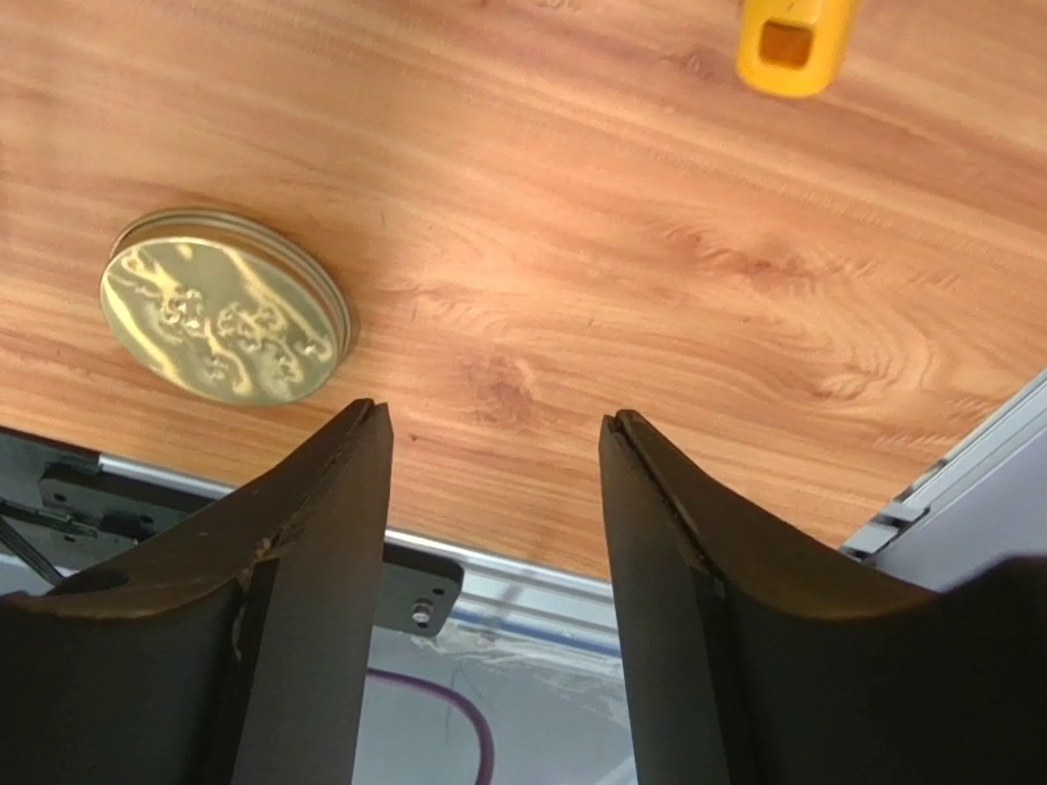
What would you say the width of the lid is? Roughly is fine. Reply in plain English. Width-wise, the lid comes in at 8 cm.
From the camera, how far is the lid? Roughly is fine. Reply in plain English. The camera is separated from the lid by 28 cm.
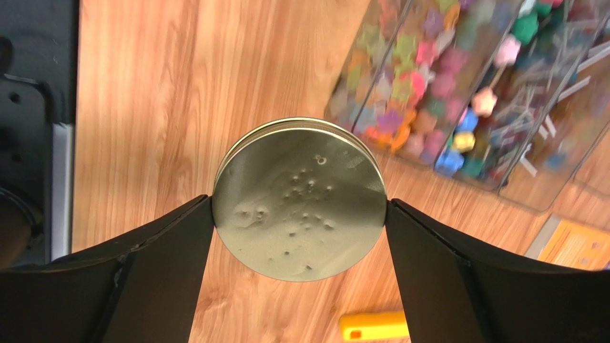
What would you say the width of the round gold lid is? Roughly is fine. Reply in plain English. Width-wise, the round gold lid comes in at 8 cm.
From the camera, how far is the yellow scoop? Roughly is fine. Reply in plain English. The camera is separated from the yellow scoop by 35 cm.
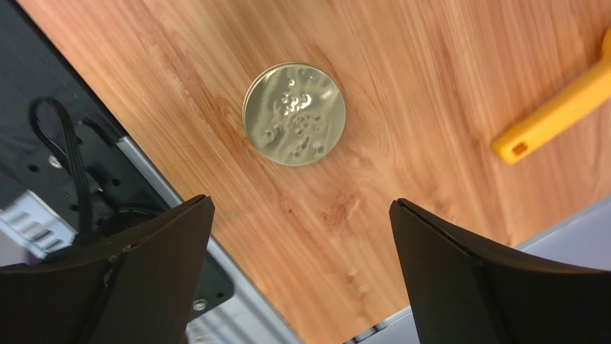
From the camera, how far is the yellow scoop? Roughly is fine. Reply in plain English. The camera is separated from the yellow scoop by 27 cm.
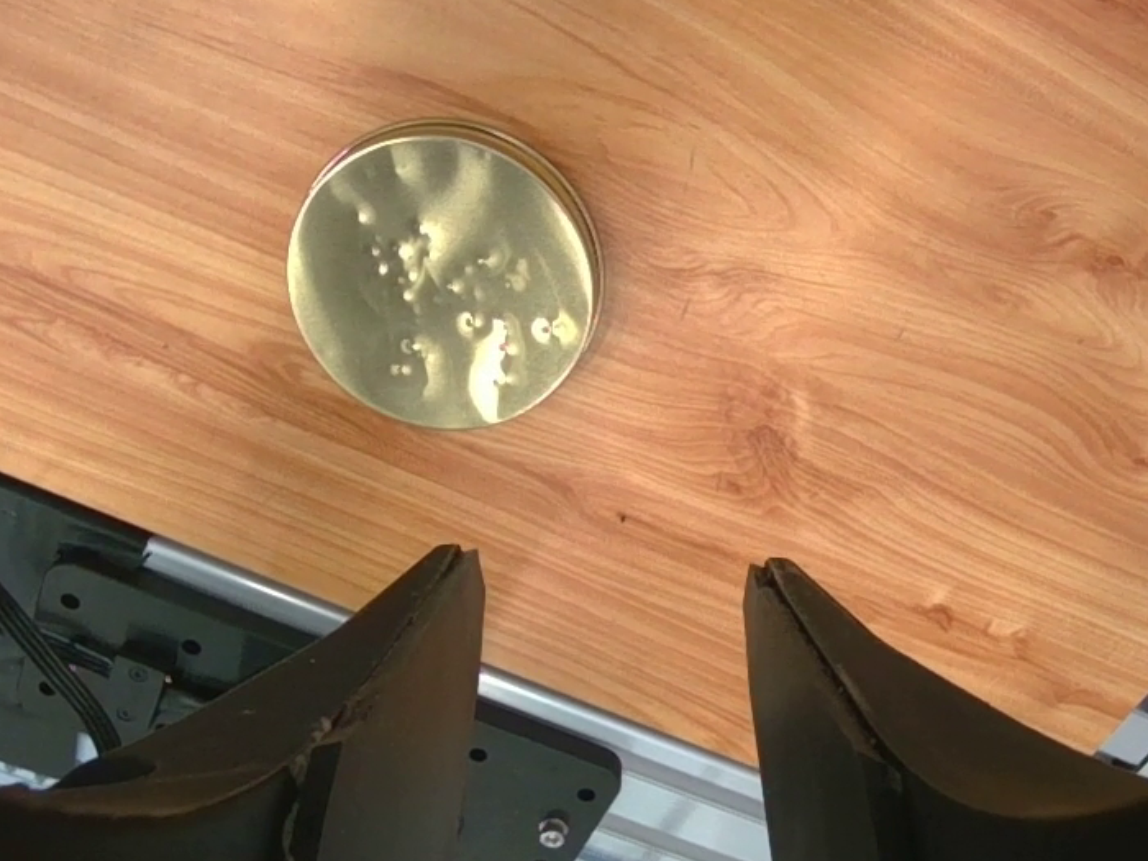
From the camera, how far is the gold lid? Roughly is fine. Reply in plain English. The camera is separated from the gold lid by 28 cm.
